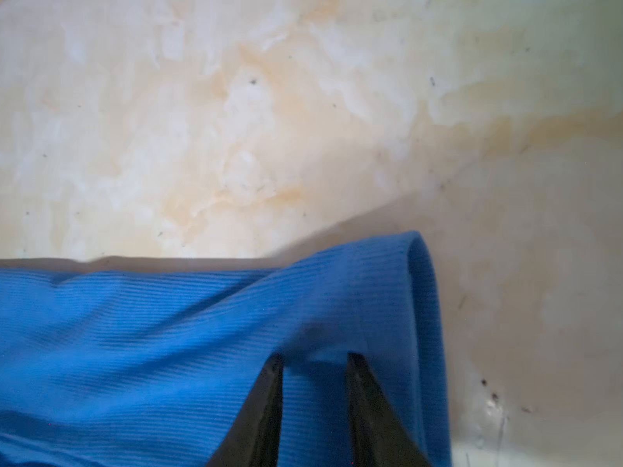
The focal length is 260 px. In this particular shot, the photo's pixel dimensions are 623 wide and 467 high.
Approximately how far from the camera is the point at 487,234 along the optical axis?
0.090 meters

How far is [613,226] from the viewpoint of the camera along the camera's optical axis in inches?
3.17

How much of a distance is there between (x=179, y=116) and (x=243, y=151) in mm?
38

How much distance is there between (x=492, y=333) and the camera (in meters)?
0.091

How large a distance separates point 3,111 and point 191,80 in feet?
0.452

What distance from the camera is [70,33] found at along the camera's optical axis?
0.142 meters

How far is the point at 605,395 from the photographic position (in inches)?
3.27

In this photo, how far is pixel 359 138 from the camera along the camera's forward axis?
101 mm

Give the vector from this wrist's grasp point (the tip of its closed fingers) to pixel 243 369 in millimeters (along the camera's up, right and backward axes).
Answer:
(-4, -27, -14)

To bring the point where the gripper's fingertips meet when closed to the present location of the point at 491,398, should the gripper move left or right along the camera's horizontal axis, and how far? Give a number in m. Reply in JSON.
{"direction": "right", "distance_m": 0.063}

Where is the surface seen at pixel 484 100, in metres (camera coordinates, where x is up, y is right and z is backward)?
(0.043, 0.059, -0.089)

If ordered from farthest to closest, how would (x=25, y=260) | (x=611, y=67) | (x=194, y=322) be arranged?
(x=25, y=260)
(x=194, y=322)
(x=611, y=67)

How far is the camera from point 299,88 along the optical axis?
0.351ft

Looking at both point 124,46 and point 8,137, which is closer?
point 124,46

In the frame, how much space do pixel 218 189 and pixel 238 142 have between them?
0.022m

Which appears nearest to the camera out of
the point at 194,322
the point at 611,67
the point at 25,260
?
the point at 611,67

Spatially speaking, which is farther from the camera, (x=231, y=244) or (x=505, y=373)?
(x=231, y=244)

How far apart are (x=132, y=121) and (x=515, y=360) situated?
0.623 feet

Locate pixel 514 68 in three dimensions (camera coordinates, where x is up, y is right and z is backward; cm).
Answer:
(5.2, 6.8, -8.6)

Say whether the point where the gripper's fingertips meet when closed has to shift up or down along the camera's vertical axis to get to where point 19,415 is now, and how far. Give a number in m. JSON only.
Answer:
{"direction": "down", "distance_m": 0.050}

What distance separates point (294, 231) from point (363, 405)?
0.205ft

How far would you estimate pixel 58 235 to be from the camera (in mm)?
149

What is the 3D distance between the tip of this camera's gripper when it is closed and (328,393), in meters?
0.010

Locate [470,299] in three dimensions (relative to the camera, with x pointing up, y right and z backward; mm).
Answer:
(-22, 56, -93)

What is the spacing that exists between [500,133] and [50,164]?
0.222m

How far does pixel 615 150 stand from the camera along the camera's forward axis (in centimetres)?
8.0
